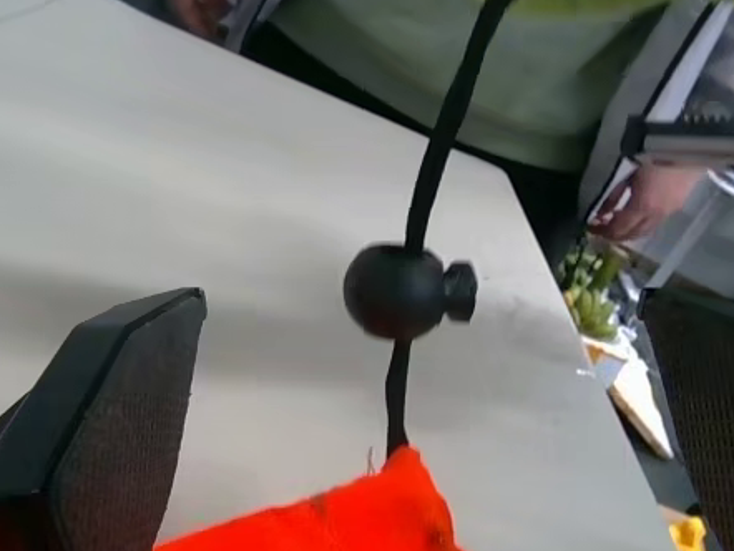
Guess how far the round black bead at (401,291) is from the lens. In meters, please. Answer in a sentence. The round black bead at (401,291) sits 0.141 m from the camera.
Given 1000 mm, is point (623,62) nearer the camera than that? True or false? true
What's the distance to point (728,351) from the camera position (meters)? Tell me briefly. Point (728,351) has a depth from the camera of 0.081 m.
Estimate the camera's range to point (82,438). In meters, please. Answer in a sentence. Seen from the camera, point (82,438) lies at a depth of 0.063 m.
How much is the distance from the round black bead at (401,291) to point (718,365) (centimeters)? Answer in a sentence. The actual distance between the round black bead at (401,291) and point (718,365) is close to 7.0 cm.
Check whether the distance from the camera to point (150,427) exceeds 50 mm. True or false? true
